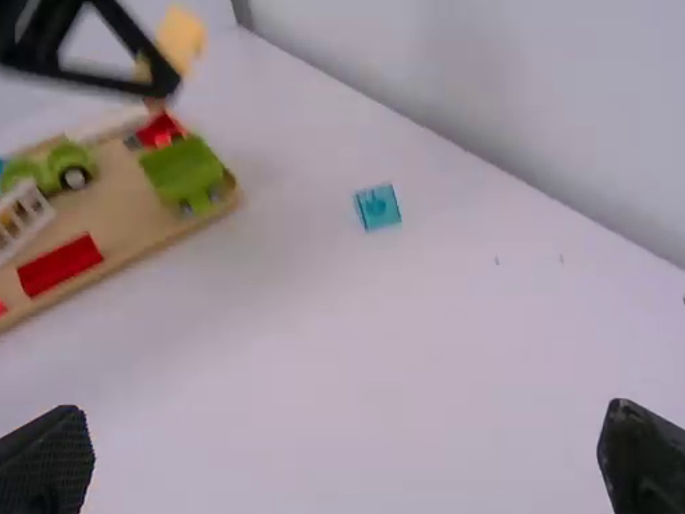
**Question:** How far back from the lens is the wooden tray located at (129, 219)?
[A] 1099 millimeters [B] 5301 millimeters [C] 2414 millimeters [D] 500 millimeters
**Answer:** [D] 500 millimeters

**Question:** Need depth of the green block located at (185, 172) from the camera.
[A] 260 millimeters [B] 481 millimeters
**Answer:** [B] 481 millimeters

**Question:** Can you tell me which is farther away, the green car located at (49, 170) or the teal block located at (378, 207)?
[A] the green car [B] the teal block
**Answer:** [A] the green car

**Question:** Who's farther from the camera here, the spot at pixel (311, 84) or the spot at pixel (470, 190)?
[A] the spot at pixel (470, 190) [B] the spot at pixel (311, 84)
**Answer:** [B] the spot at pixel (311, 84)

